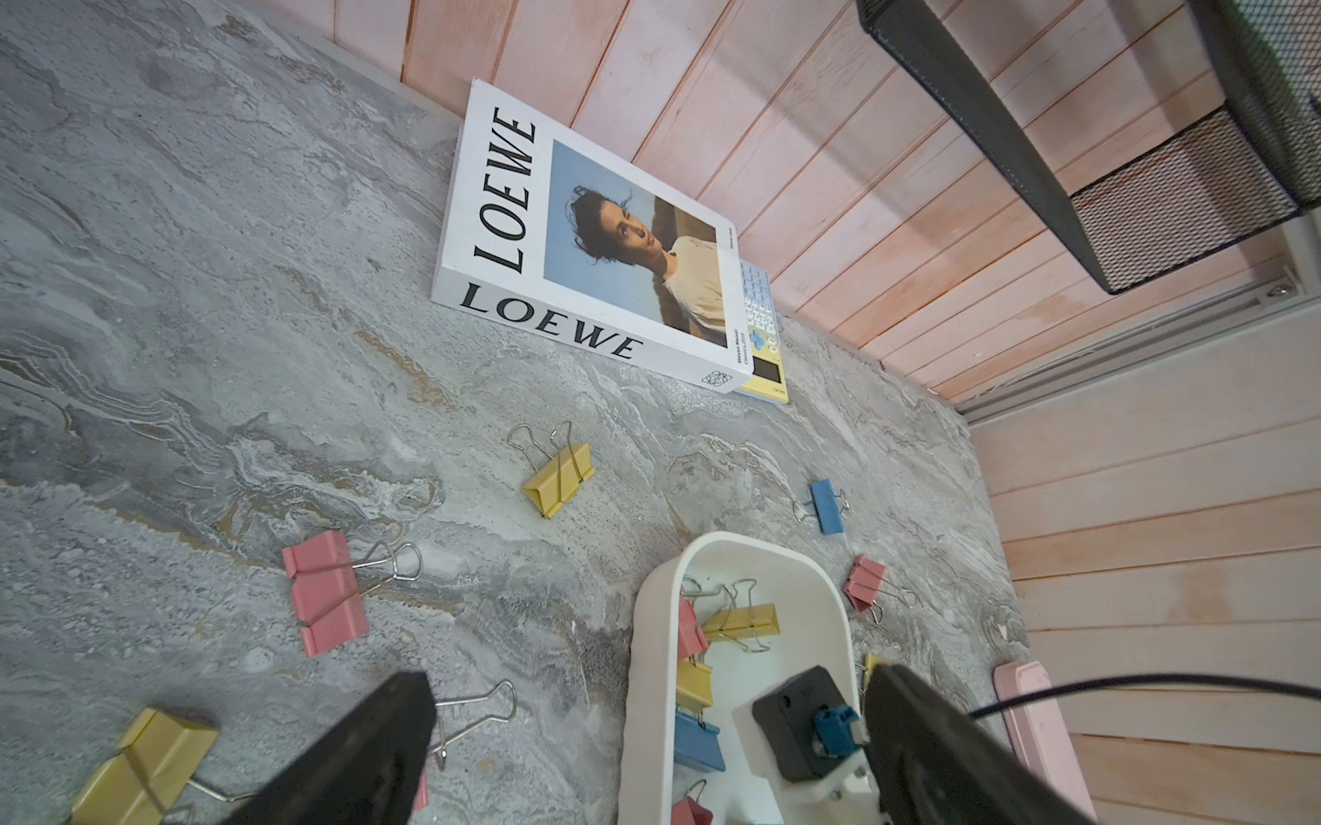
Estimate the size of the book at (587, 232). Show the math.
Actual size ≈ 26.3 cm
Opposite edges: (450, 189), (742, 282)
Size in the image = √((742 - 450)² + (282 - 189)²) = 306 px
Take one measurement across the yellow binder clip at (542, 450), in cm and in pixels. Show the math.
Actual size ≈ 5.9 cm
Opposite edges: (522, 423), (575, 494)
Size in the image = √((575 - 522)² + (494 - 423)²) = 89 px
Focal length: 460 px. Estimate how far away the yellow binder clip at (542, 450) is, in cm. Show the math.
Depth = focal length × actual size / size in the image = 460 × 5.9 / 89 = 30.5 cm
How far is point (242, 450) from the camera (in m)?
0.234
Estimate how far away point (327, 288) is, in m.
0.283
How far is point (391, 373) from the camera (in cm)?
28.7
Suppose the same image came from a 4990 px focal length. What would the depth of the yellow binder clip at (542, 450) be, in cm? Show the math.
Depth = focal length × actual size / size in the image = 4990 × 5.9 / 89 = 330.8 cm
